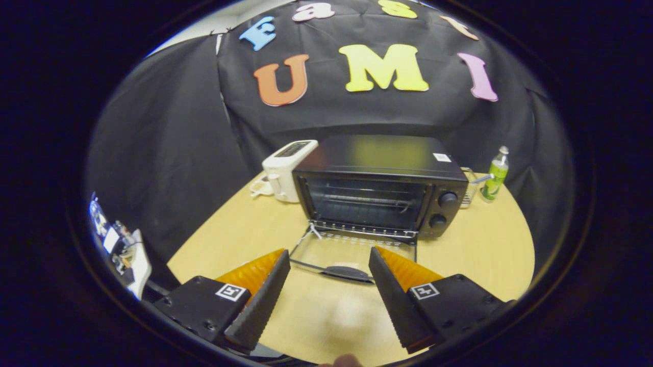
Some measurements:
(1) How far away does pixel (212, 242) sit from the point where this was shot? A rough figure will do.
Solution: Depth: 39 centimetres.
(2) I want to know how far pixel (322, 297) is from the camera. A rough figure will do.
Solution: Estimated at 24 centimetres.
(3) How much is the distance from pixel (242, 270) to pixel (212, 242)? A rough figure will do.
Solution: Around 43 centimetres.
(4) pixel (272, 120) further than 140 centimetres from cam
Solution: no
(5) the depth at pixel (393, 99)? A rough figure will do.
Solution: 53 centimetres, roughly.
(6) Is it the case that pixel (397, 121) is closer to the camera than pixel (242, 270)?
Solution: no
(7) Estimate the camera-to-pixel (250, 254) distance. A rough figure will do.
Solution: Estimated at 35 centimetres.
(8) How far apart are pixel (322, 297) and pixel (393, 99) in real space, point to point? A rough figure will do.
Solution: Straight line: 75 centimetres.
